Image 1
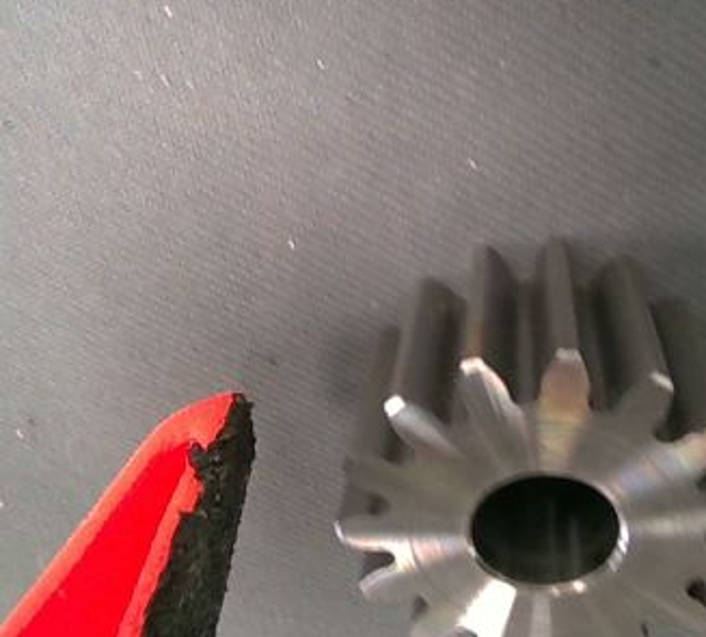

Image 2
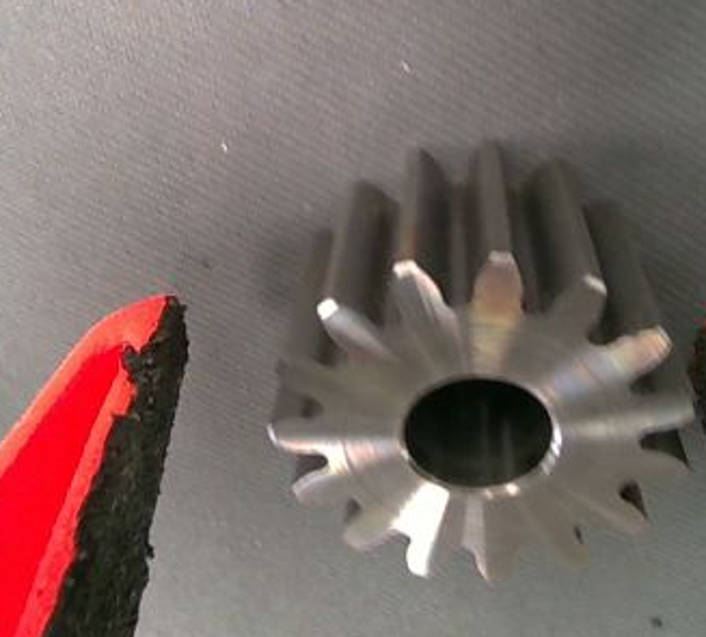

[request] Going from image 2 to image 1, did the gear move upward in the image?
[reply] no
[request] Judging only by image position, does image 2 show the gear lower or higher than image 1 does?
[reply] higher
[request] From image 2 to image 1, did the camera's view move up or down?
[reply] up
